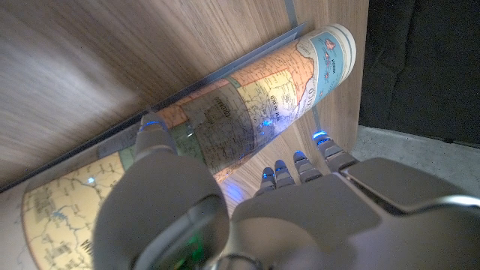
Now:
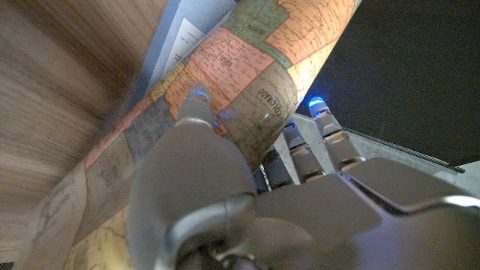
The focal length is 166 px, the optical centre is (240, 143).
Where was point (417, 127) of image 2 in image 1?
out of view
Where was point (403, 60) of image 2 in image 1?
out of view
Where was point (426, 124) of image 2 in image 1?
out of view
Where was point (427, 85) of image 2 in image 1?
out of view
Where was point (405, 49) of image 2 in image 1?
out of view
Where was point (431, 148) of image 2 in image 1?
out of view
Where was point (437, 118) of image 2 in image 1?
out of view
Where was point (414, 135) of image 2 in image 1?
out of view
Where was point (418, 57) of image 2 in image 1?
out of view
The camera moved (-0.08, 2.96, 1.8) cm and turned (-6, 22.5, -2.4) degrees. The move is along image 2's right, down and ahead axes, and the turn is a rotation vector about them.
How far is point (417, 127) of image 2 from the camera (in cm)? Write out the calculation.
In image 1: out of view, so can't triangulate
Depth ≈ 72.7 cm
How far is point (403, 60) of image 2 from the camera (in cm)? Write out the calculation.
In image 1: out of view, so can't triangulate
Depth ≈ 54.9 cm
